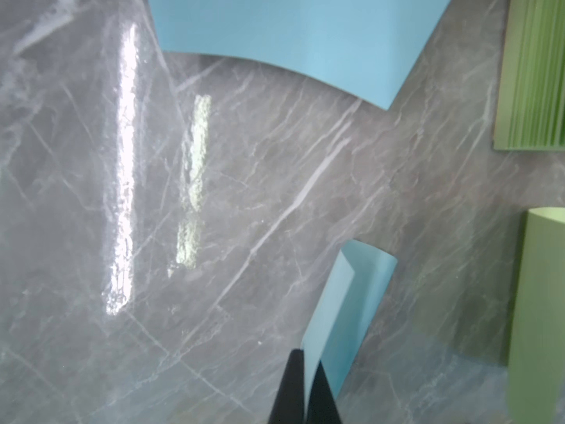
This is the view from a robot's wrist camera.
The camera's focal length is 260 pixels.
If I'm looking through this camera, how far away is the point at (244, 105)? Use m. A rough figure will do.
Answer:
0.10m
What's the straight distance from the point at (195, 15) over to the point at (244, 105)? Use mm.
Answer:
31mm
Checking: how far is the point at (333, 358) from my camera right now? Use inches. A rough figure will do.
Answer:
4in
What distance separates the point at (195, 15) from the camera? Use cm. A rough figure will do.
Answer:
9cm
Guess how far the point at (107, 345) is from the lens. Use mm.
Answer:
114mm
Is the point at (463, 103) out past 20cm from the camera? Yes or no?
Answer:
no
